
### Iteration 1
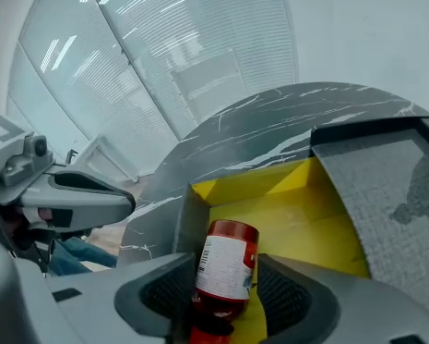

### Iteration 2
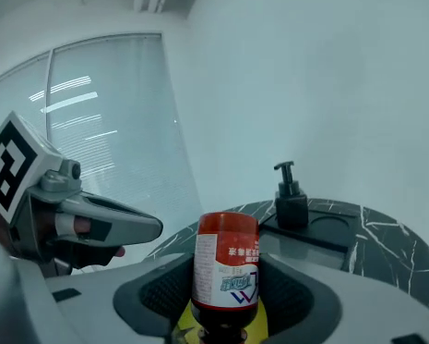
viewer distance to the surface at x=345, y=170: 417 mm
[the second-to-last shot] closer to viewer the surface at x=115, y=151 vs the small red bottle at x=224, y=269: the small red bottle at x=224, y=269
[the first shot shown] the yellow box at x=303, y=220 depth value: 116 mm
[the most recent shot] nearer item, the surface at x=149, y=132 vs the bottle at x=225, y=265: the bottle at x=225, y=265
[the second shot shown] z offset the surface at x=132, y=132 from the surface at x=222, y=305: 1005 mm
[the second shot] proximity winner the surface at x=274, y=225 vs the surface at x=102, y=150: the surface at x=274, y=225
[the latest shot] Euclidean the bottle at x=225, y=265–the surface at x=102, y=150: 1274 mm
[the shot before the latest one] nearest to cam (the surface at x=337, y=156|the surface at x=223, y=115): the surface at x=337, y=156
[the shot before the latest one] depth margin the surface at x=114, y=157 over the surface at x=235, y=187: 1484 mm
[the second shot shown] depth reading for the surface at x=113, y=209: 150 mm
